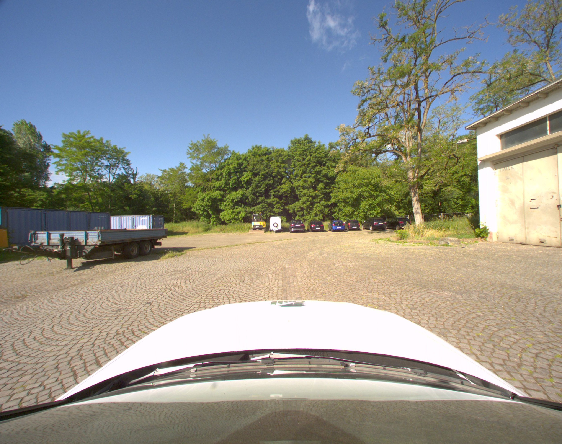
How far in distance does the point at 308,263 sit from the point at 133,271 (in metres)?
6.06

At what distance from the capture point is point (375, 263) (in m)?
6.78

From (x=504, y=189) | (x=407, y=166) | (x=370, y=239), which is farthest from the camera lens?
(x=370, y=239)

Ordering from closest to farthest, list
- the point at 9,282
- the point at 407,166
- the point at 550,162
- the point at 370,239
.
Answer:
1. the point at 9,282
2. the point at 550,162
3. the point at 407,166
4. the point at 370,239

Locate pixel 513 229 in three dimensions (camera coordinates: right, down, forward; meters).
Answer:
(9.70, 0.37, 8.90)

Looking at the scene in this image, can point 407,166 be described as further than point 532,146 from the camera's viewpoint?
Yes

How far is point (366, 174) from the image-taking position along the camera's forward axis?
111ft

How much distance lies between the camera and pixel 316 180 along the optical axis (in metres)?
44.2

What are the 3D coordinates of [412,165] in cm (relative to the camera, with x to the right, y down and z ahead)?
(776, -330, 1283)

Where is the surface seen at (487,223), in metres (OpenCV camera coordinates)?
(9.55, 0.11, 9.90)

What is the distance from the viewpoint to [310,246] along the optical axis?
12202 mm

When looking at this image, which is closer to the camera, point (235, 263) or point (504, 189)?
point (235, 263)

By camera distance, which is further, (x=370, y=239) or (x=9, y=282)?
(x=370, y=239)

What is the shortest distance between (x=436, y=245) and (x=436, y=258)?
3623 mm

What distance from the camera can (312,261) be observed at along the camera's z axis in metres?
7.80

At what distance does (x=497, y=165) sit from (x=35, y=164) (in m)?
43.4

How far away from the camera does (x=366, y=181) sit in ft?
106

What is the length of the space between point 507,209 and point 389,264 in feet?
23.8

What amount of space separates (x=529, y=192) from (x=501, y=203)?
3.86ft

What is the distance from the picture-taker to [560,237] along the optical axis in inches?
291

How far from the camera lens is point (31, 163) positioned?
82.8 ft

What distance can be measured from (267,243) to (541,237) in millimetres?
13284

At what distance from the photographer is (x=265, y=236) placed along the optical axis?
72.3 ft
